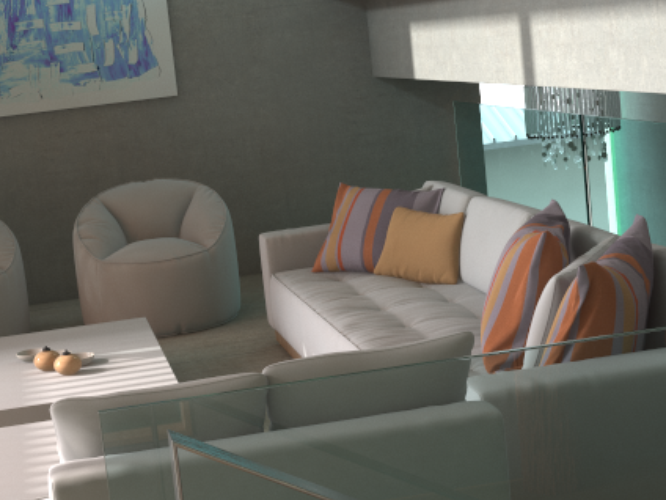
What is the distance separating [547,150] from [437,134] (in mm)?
1668

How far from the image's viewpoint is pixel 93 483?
111 inches

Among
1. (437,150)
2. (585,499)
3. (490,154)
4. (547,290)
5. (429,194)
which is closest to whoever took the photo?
(585,499)

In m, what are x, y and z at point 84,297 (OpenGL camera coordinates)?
(-1.39, -0.27, -7.68)

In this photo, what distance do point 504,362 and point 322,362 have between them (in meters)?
0.62

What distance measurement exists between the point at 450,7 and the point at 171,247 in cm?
197

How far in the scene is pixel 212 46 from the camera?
8.91 meters

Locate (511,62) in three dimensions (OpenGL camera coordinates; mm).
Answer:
(839, 890, -6646)

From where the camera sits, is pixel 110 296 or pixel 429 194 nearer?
pixel 429 194

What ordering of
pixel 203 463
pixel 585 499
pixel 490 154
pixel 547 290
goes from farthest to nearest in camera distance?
pixel 490 154
pixel 547 290
pixel 585 499
pixel 203 463

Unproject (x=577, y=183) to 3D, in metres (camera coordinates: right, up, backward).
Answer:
(1.27, 0.35, -7.41)

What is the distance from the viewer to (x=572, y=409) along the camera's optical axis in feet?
8.49

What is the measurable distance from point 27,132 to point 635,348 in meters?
6.68

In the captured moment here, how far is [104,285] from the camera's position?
24.6 ft

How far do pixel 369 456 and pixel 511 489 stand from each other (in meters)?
0.28

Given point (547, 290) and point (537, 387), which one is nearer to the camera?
point (537, 387)

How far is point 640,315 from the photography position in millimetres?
4136

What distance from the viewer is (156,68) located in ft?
28.9

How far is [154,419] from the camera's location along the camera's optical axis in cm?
242

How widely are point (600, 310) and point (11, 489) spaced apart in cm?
190

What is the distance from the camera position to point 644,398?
103 inches

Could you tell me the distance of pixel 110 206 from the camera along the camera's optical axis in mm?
8009
